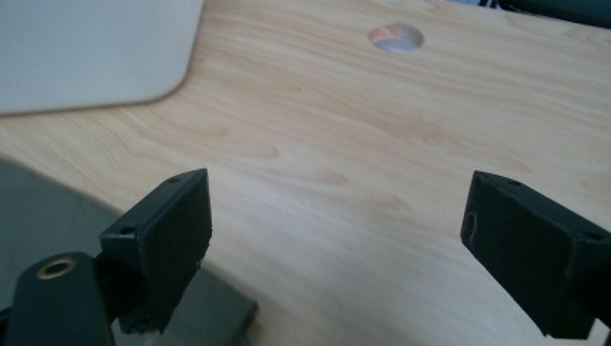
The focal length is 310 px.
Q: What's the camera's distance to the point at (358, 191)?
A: 18.6 cm.
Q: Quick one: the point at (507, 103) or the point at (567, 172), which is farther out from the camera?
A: The point at (507, 103).
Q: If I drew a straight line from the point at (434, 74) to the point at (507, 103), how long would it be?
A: 5.7 cm.
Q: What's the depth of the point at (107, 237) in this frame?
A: 6.1 cm.
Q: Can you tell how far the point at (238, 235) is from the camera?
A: 17.3 cm.
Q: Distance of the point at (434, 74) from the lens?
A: 24.8 cm.
